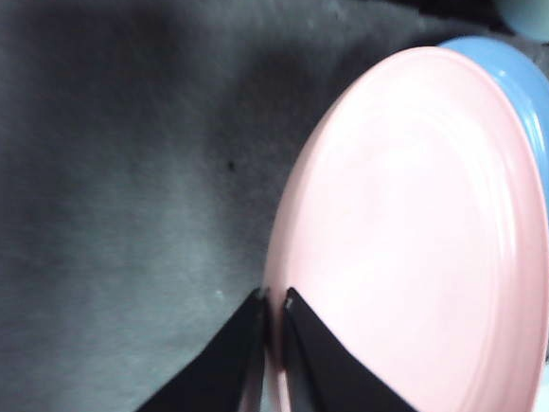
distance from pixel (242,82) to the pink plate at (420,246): 131 mm.
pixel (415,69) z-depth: 180 mm.
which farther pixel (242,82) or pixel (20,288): Pixel (242,82).
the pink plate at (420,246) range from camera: 206 mm.
